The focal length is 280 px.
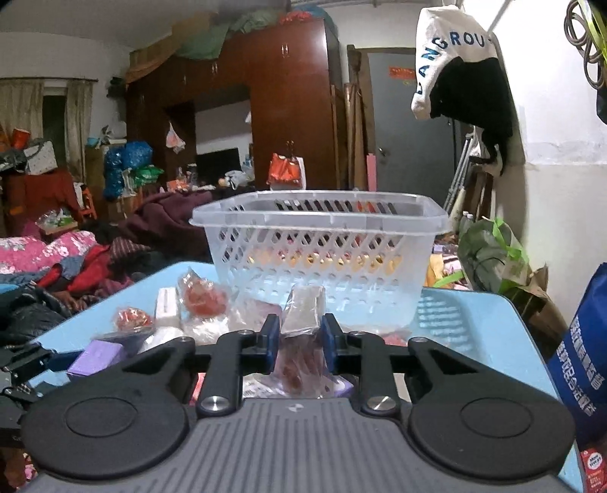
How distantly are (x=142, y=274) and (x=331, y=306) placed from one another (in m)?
0.847

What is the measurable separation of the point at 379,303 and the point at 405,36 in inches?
120.31

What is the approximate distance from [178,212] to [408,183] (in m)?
2.086

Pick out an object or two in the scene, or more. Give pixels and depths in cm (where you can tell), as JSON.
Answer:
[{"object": "plastic-wrapped packet", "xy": [304, 314]}, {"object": "white basket", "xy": [319, 243], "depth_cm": 27.0}, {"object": "blue table", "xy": [474, 334], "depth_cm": 26.0}]

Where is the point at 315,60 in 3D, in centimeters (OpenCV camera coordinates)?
(12.3, -167.0, 203.7)

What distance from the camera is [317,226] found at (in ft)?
0.830

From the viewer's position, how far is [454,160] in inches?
88.00

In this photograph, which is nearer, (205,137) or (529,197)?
(529,197)

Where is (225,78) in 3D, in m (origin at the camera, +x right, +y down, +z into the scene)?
(-0.737, -1.716, 2.336)

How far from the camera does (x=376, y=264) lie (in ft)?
0.864

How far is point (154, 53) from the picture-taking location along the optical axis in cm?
246.9

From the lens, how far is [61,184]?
2.167 meters

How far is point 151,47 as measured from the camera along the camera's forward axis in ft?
8.052

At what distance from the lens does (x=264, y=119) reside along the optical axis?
7.729 feet

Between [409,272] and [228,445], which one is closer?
[228,445]

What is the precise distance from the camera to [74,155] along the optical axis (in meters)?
2.554

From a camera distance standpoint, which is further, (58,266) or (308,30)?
(308,30)

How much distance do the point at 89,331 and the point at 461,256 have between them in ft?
3.085
